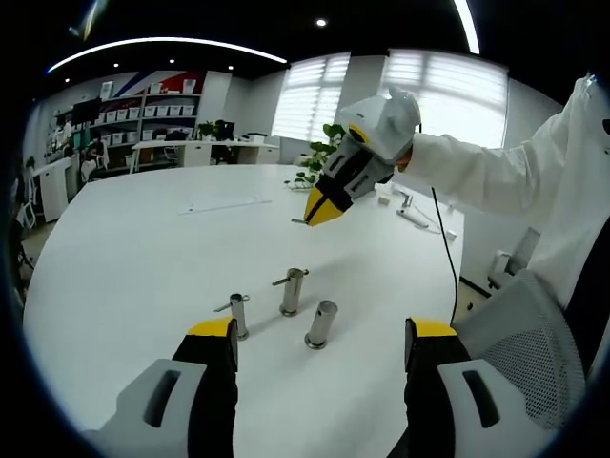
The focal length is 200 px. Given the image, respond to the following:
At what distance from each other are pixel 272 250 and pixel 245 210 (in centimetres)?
20.0

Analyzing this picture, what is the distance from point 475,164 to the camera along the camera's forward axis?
211 millimetres

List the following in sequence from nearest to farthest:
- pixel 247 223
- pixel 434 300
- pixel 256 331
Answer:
1. pixel 256 331
2. pixel 434 300
3. pixel 247 223

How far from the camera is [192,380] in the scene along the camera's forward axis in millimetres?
46

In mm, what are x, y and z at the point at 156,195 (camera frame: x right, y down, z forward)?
(-509, -118, 477)

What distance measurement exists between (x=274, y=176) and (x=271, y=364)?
2.890 ft

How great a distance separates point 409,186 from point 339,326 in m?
2.38

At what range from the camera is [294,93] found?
331.1 centimetres

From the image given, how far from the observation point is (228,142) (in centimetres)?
275.0

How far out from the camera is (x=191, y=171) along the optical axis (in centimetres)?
77.7

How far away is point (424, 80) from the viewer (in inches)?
69.60

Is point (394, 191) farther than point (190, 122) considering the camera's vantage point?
No

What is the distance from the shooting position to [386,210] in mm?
846

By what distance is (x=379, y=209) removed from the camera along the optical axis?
0.83 metres

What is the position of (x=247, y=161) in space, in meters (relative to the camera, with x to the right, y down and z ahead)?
(-1.229, -1.230, 3.195)

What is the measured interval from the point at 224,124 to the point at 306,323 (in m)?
3.78

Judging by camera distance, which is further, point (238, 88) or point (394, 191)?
point (238, 88)
